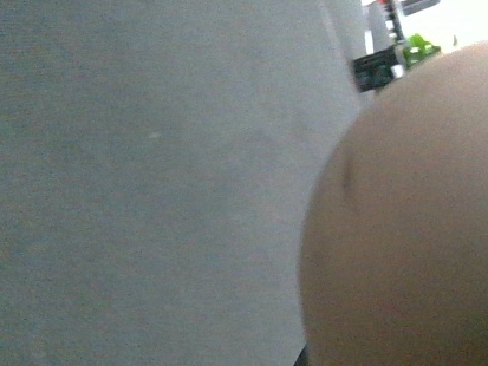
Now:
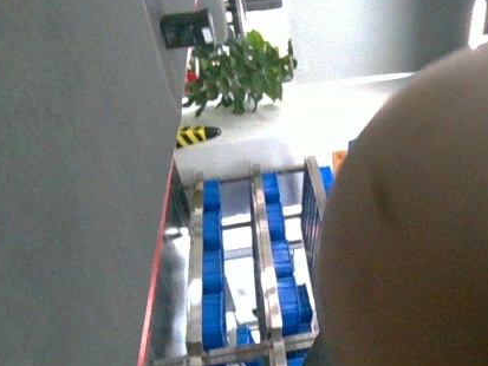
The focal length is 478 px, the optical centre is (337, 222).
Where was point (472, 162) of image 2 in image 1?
moved
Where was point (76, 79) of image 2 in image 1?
[321, 170]
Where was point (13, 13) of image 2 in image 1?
[278, 135]
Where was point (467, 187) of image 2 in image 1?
moved
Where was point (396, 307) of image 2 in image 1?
on the gripper
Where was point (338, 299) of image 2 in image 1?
on the gripper
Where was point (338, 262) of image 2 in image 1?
on the gripper
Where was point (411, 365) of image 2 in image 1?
on the gripper
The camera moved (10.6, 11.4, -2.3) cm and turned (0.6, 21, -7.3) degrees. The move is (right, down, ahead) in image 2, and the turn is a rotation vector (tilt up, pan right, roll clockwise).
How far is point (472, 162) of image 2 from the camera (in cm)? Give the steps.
Match in image 1: it moved, so can't triangulate
Estimated depth ≈ 6.1 cm
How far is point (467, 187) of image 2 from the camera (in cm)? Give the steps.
Match in image 1: it moved, so can't triangulate
Estimated depth ≈ 6.1 cm
